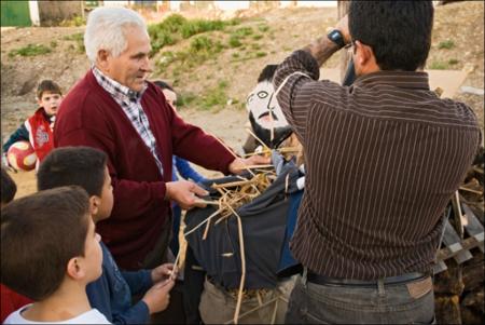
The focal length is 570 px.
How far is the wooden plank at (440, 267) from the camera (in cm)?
417.2
